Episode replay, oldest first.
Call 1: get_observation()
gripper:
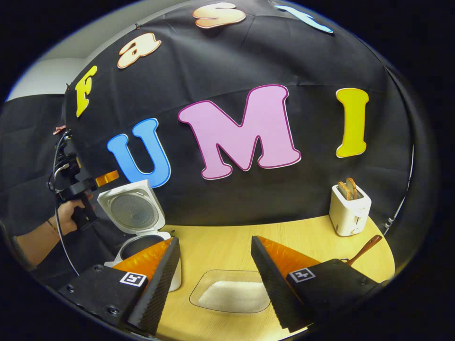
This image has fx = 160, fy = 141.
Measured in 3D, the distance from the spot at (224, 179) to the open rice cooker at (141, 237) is 45 cm.
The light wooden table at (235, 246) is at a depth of 61 cm.
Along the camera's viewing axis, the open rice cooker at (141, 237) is 51 cm out.
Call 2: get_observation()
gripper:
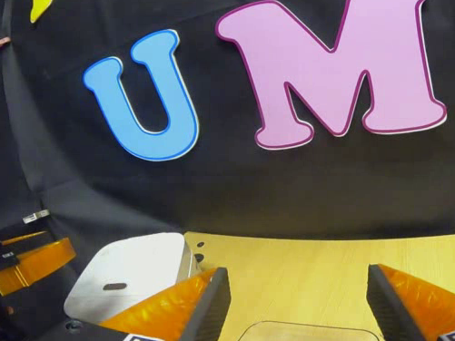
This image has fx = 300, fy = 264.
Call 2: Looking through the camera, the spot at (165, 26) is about 49 cm away.
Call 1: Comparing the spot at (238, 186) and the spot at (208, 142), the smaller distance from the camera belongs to the spot at (208, 142).
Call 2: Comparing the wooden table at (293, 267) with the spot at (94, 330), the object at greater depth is the wooden table at (293, 267).
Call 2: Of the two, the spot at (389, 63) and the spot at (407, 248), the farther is the spot at (407, 248).
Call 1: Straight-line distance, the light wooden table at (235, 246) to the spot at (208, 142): 51 cm.
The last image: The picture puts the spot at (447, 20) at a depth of 30 cm.
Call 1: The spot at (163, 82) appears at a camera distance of 40 cm.
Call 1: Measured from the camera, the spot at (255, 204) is 63 cm away.
